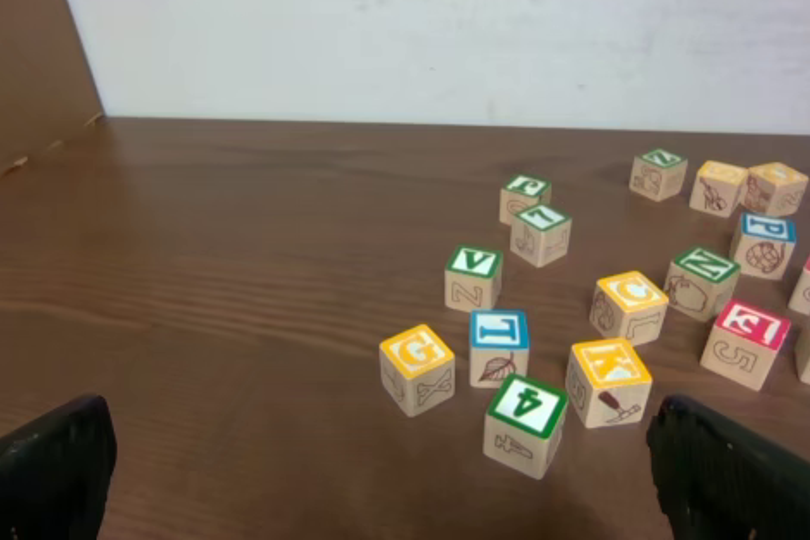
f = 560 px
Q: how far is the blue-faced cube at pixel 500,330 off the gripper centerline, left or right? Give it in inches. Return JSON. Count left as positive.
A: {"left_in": -2.6}
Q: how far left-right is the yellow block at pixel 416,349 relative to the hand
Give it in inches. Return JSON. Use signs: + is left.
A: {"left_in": -0.8}
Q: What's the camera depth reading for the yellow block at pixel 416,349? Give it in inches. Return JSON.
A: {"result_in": 11.6}
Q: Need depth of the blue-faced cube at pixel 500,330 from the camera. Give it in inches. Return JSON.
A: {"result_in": 11.8}
